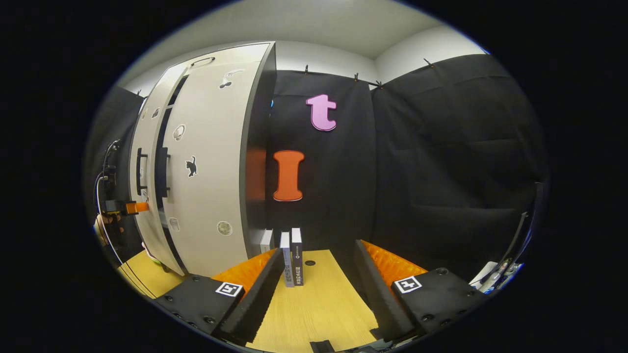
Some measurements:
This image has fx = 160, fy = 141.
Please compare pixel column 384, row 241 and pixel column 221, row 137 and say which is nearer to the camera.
Pixel column 221, row 137
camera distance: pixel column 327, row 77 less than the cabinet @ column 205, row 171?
No
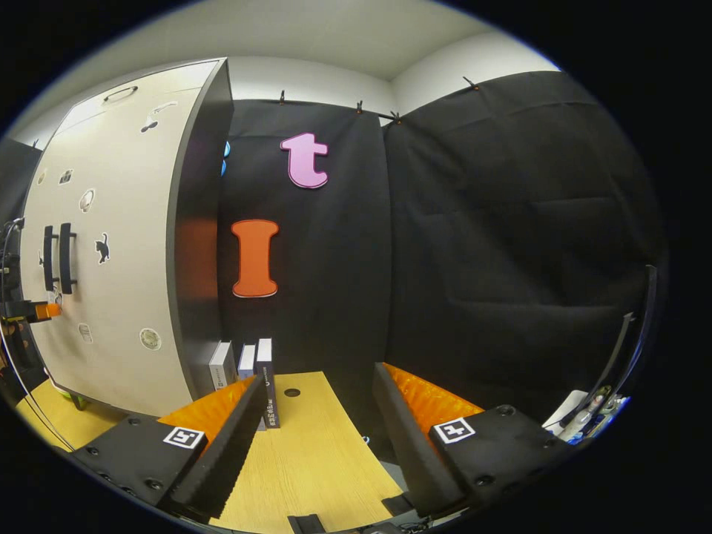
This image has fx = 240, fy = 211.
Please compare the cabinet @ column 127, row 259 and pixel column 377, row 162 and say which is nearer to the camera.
The cabinet @ column 127, row 259
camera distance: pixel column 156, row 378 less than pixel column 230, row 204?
Yes
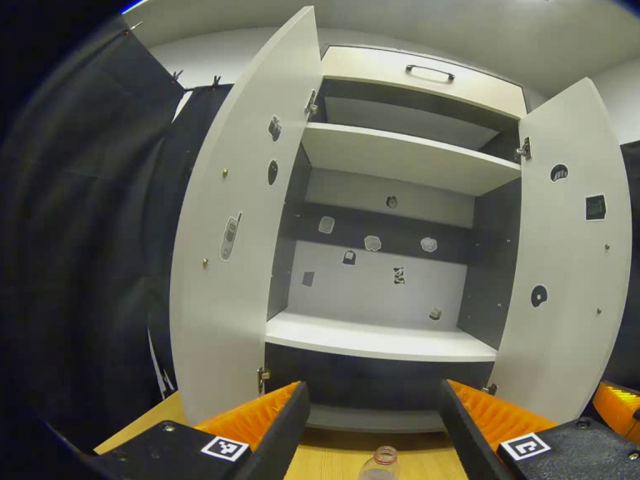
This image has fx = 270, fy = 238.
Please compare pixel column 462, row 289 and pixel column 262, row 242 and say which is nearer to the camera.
Pixel column 262, row 242
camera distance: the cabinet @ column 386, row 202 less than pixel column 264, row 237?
No
